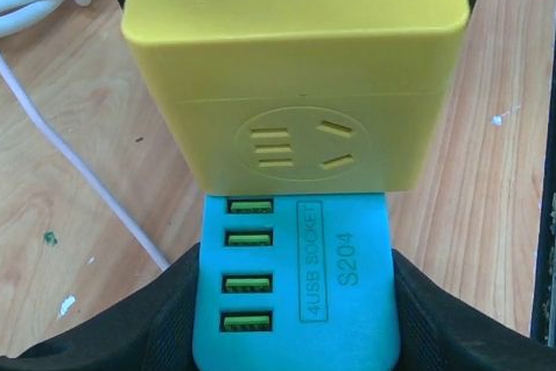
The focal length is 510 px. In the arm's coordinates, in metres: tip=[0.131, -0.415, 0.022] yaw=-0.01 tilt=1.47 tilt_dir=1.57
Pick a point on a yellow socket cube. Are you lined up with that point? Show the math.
Yellow socket cube: at (291, 37)
Where the gripper would land if lowered straight down: (302, 256)
Offset right in the image ≈ 0.000 m
Offset up in the image ≈ 0.000 m
Image right, in the arm's axes = (cos(yaw), sin(yaw)) = (cos(-0.01), sin(-0.01)) = (1.000, -0.010)
Image up, in the arm's axes = (-sin(yaw), cos(yaw)) = (0.010, 1.000)
Move = offset right × image right + offset up × image up = 0.000 × (1.000, -0.010) + 0.000 × (0.010, 1.000) = (0.000, 0.000) m
Goal = tip + move = (0.131, -0.415) + (0.000, 0.000) = (0.131, -0.415) m
Distance to move = √(0.000² + 0.000²) = 0.000 m
Lined up (within 0.02 m)? 0.000 < 0.02, so yes
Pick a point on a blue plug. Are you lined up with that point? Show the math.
Blue plug: at (297, 306)
Where the gripper would land if lowered straight down: (302, 256)
Offset right in the image ≈ 0.000 m
Offset up in the image ≈ -0.023 m
Image right, in the arm's axes = (cos(yaw), sin(yaw)) = (cos(-0.01), sin(-0.01)) = (1.000, -0.010)
Image up, in the arm's axes = (-sin(yaw), cos(yaw)) = (0.010, 1.000)
Move = offset right × image right + offset up × image up = 0.000 × (1.000, -0.010) + (-0.023) × (0.010, 1.000) = (0.000, -0.023) m
Goal = tip + move = (0.131, -0.415) + (0.000, -0.023) = (0.131, -0.438) m
Distance to move = √(0.000² + (-0.023)²) = 0.023 m
Lined up (within 0.02 m)? 0.023 ≥ 0.02, so no
